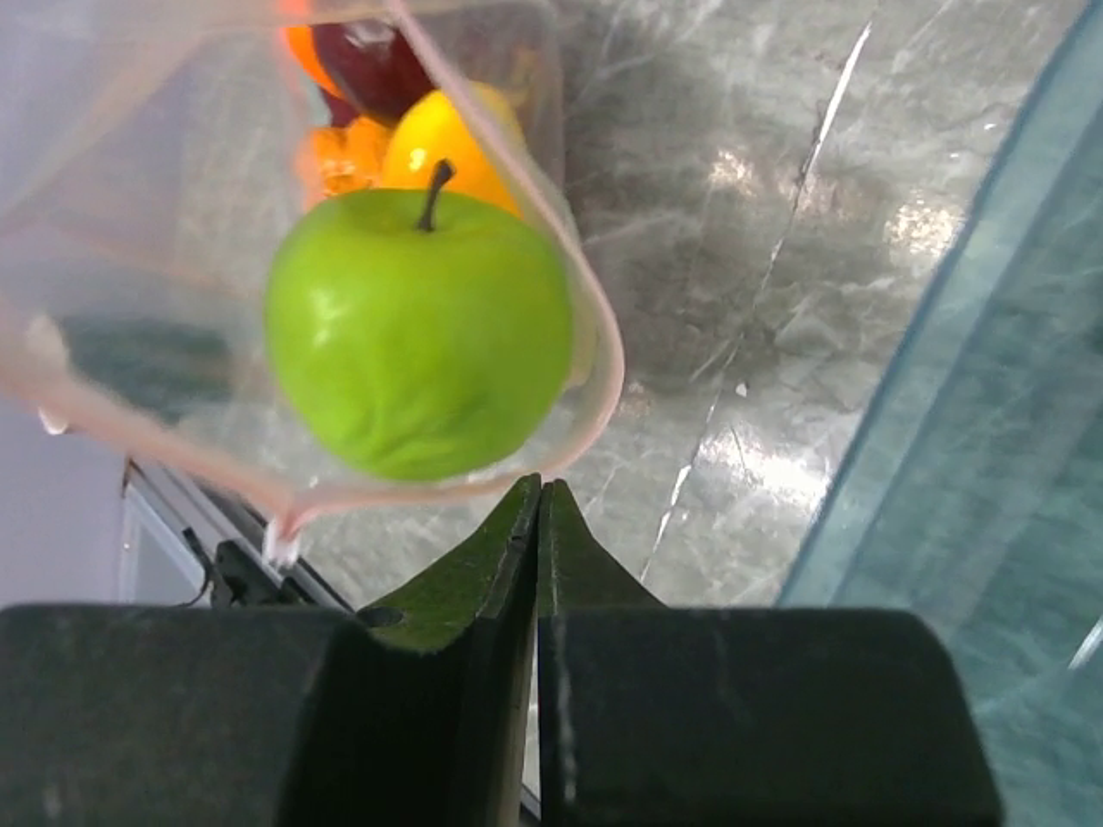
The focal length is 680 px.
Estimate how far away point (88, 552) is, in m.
0.68
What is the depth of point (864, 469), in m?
0.25
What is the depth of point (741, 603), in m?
0.28
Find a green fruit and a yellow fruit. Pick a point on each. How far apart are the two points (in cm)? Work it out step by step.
Green fruit: at (419, 310), depth ≈ 15.2 cm
Yellow fruit: at (431, 133), depth ≈ 22.0 cm
Difference across the image ≈ 6.9 cm
Depth difference = 22.0 - 15.2 = 6.8 cm
Total distance = sqrt(difference across the image^2 + depth difference^2) = sqrt(6.9^2 + 6.8^2) = 9.7 cm
